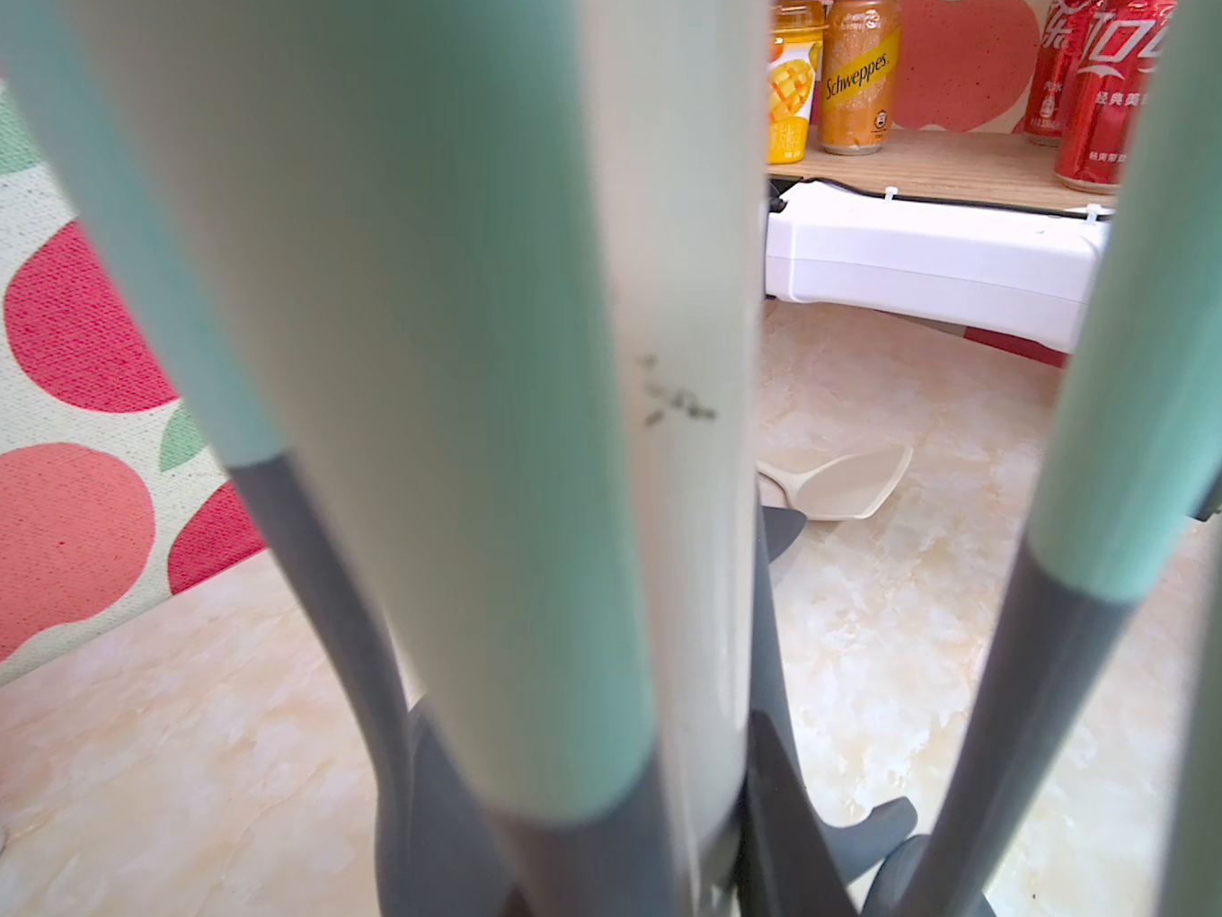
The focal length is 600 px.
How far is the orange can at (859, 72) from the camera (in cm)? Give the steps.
Actual size ≈ 6.2 cm
Edge pixels: (824, 69), (896, 77)
Size in the image = sqrt((896 - 824)^2 + (77 - 69)^2) = 72 px
Distance = focal length * actual size / size in the image = 600 * 6.2 / 72 = 51.7 cm
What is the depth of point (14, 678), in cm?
41.9
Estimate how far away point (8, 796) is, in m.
0.338
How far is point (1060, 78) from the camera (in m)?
0.493
